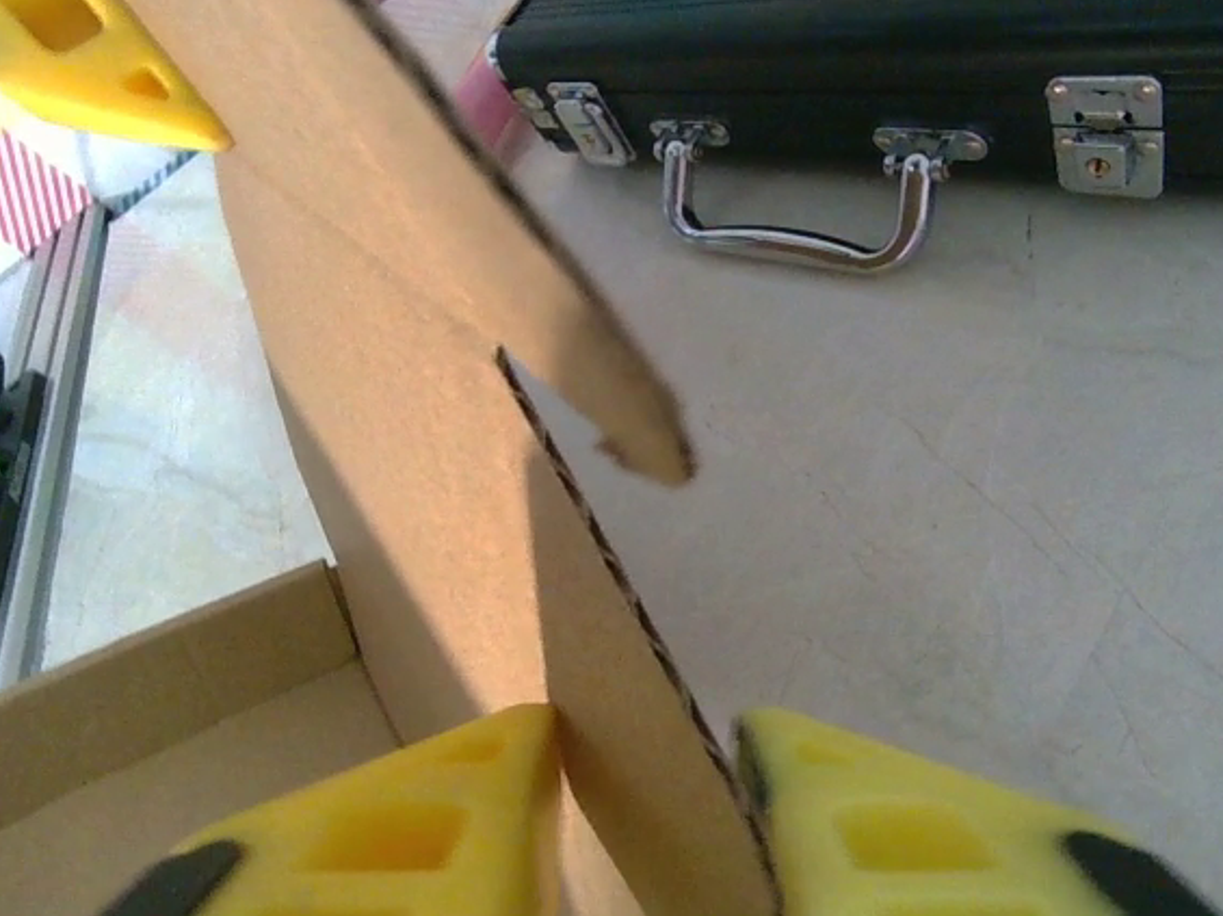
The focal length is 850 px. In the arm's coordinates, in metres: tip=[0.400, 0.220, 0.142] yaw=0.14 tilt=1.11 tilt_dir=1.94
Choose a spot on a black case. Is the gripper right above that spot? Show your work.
Black case: pixel (799, 29)
Going straight down, the gripper lands at: (650, 752)
Offset right in the picture: about 0.024 m
Offset up in the picture: about 0.224 m
Picture right, in the arm's axes = (cos(yaw), sin(yaw)) = (cos(0.14), sin(0.14)) = (0.990, 0.140)
Picture up, in the arm's axes = (-sin(yaw), cos(yaw)) = (-0.140, 0.990)
Move = offset right * picture right + offset up * picture up = 0.024 * (0.990, 0.140) + 0.224 * (-0.140, 0.990) = (-0.008, 0.225) m
Target = tip + move = (0.400, 0.220) + (-0.008, 0.225) = (0.392, 0.445) m
Length of the move = sqrt((-0.008)^2 + 0.225^2) = 0.225 m
Lined up (within 0.02 m)? 0.225 >= 0.02, so no
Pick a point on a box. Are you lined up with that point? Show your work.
Box: pixel (150, 748)
Going straight down, the gripper lands at: (650, 752)
Offset right in the picture: about -0.226 m
Offset up in the picture: about 0.048 m
Picture right, in the arm's axes = (cos(yaw), sin(yaw)) = (cos(0.14), sin(0.14)) = (0.990, 0.140)
Picture up, in the arm's axes = (-sin(yaw), cos(yaw)) = (-0.140, 0.990)
Move = offset right * picture right + offset up * picture up = -0.226 * (0.990, 0.140) + 0.048 * (-0.140, 0.990) = (-0.230, 0.016) m
Target = tip + move = (0.400, 0.220) + (-0.230, 0.016) = (0.170, 0.236) m
Length of the move = sqrt((-0.230)^2 + 0.016^2) = 0.231 m
Lined up (within 0.02 m)? 0.231 >= 0.02, so no
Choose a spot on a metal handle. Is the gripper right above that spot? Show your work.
Metal handle: pixel (918, 169)
Going straight down, the gripper lands at: (650, 752)
Offset right in the picture: about 0.046 m
Offset up in the picture: about 0.186 m
Picture right, in the arm's axes = (cos(yaw), sin(yaw)) = (cos(0.14), sin(0.14)) = (0.990, 0.140)
Picture up, in the arm's axes = (-sin(yaw), cos(yaw)) = (-0.140, 0.990)
Move = offset right * picture right + offset up * picture up = 0.046 * (0.990, 0.140) + 0.186 * (-0.140, 0.990) = (0.019, 0.191) m
Target = tip + move = (0.400, 0.220) + (0.019, 0.191) = (0.419, 0.411) m
Length of the move = sqrt(0.019^2 + 0.191^2) = 0.192 m
Lined up (within 0.02 m)? 0.192 >= 0.02, so no
